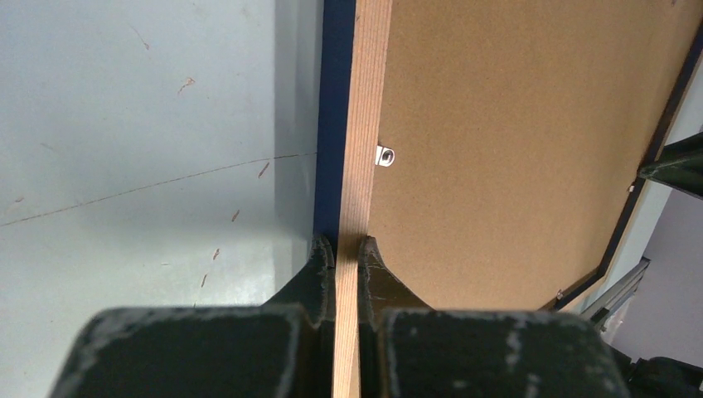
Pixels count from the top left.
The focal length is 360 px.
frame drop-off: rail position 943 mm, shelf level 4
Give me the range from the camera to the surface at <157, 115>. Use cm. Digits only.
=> 10.2
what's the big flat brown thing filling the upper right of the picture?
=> the back of a picture frame, it looks like
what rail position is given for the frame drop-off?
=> the frame drop-off is at rail position 943 mm.
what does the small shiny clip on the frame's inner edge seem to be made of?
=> metal
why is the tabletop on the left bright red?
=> it isn't, it's pale bluish grey
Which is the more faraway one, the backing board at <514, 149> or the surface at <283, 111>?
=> backing board at <514, 149>
